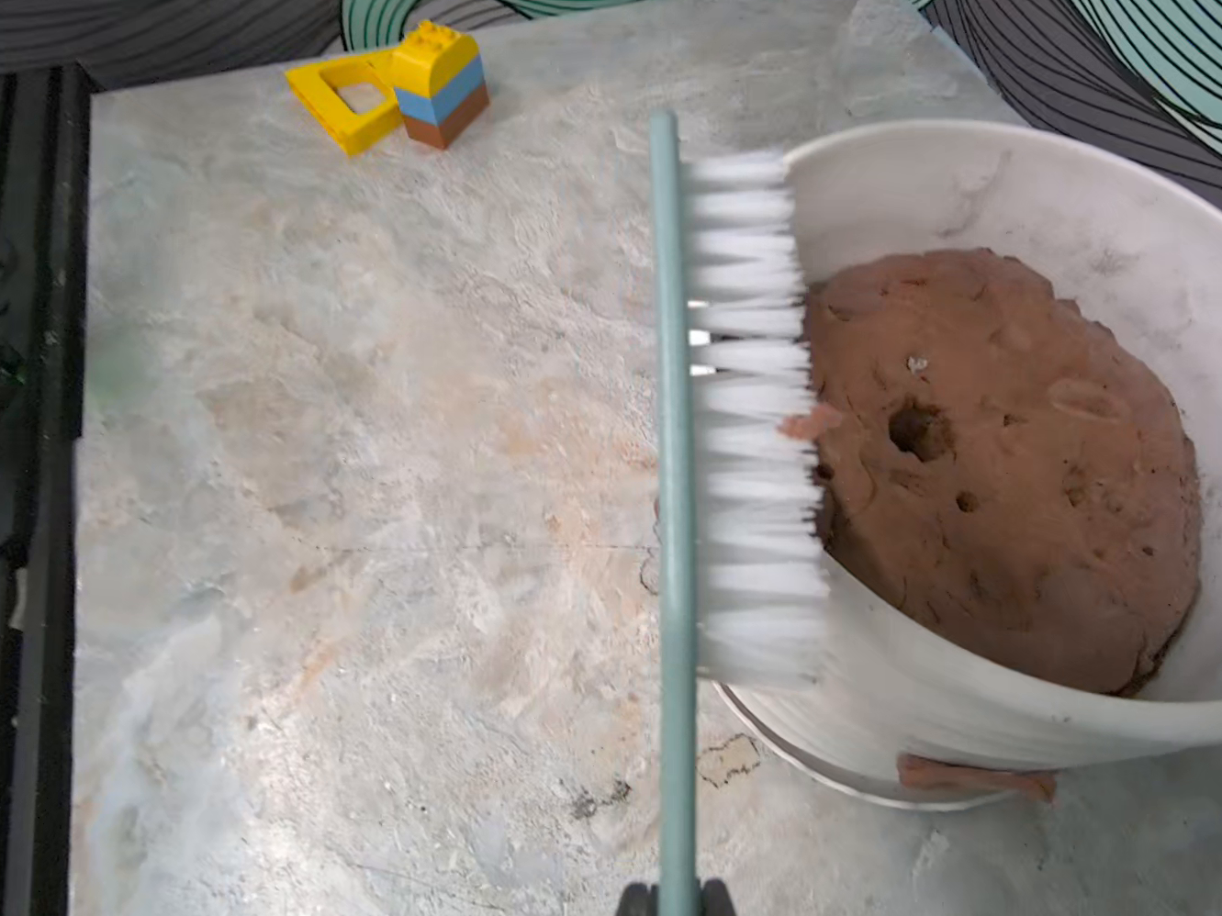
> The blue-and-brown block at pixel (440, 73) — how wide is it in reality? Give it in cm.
around 6.8 cm
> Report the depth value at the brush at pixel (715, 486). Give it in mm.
around 94 mm
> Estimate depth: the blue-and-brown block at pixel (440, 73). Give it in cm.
around 43.3 cm
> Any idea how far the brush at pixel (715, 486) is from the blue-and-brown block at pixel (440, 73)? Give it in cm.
around 45.1 cm
